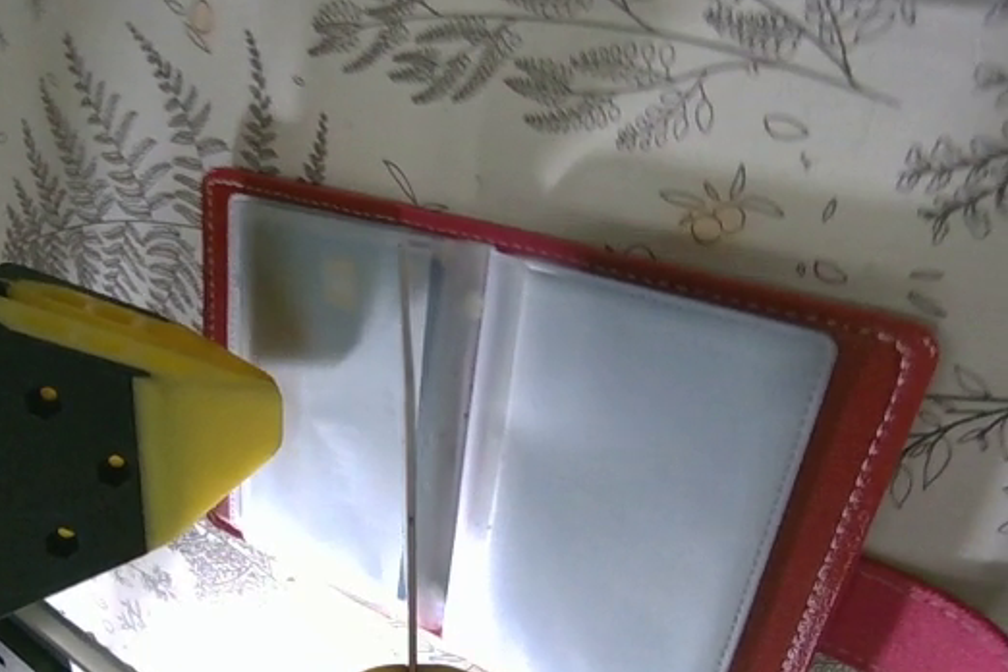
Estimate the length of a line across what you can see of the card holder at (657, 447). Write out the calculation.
Actual span ≈ 15.5 cm
Edge pixels: (208, 308), (844, 573)
Span in pixels = √((844 - 208)² + (573 - 308)²) = 689 px
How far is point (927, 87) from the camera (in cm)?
10.4
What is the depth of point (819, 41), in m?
0.110
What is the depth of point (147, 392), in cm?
14.0
